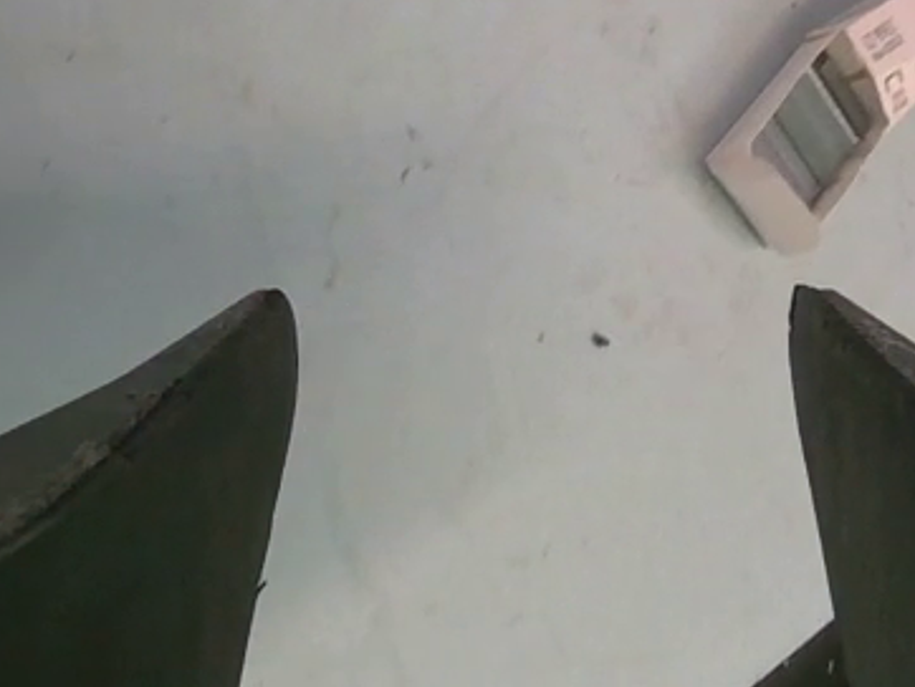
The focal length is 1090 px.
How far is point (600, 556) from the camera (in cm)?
21.6
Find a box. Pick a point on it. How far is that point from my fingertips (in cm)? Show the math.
Where the fingertips would meet: at (540, 317), depth ≈ 14.9 cm
Box: at (870, 59), depth ≈ 27.8 cm
Ahead = object depth - fingertip depth = 27.8 - 14.9 = 12.9 cm
Right of the fingertips ≈ 8.3 cm
Down from the fingertips ≈ -5.1 cm
Total distance = √(ahead² + right² + down²) = √(12.9² + 8.3² + (-5.1)²) = 16.2 cm
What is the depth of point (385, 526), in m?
0.189
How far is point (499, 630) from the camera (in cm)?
19.8
